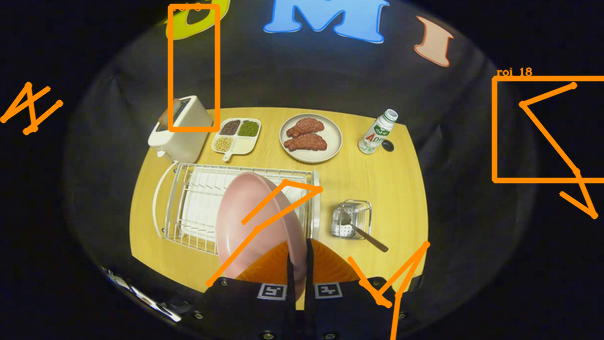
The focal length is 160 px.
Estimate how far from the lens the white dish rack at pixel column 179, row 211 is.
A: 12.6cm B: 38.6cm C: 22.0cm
B
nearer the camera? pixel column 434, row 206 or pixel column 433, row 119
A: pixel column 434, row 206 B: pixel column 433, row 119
B
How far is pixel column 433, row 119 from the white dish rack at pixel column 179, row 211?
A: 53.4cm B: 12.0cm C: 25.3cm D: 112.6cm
D
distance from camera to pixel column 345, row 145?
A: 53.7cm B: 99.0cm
A
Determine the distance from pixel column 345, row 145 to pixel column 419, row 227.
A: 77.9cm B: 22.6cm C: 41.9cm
C
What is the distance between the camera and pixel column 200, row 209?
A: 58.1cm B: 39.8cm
B
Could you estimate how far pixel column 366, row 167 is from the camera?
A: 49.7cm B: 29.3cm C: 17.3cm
A
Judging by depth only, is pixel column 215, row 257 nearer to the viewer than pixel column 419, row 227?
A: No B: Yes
B
